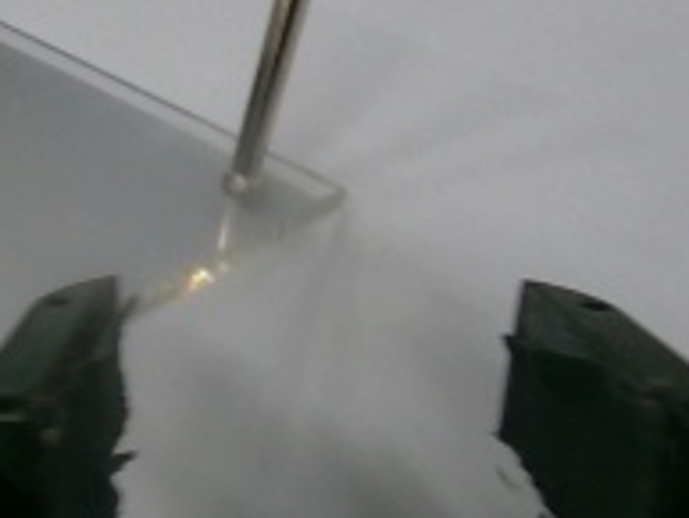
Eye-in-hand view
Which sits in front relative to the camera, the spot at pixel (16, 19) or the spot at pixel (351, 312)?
the spot at pixel (351, 312)
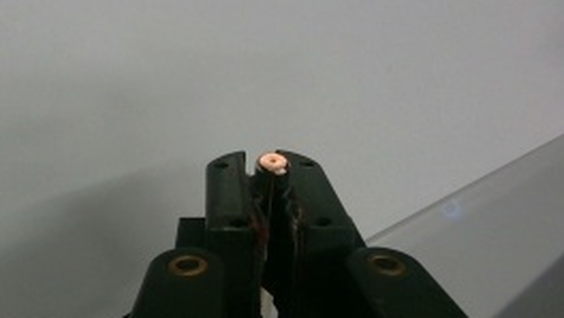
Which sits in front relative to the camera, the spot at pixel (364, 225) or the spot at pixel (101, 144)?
the spot at pixel (101, 144)
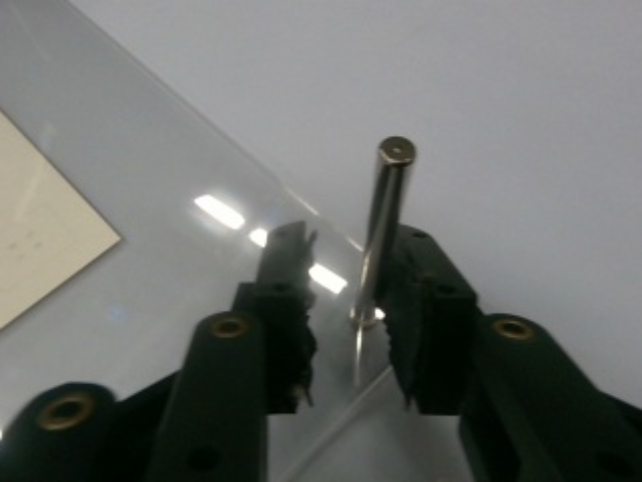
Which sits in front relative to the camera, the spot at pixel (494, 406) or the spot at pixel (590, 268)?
the spot at pixel (494, 406)
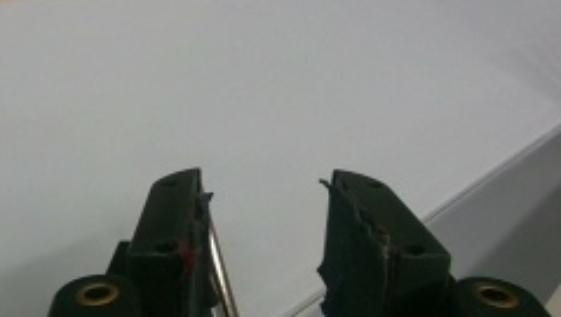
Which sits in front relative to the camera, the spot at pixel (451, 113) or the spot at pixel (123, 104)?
the spot at pixel (123, 104)
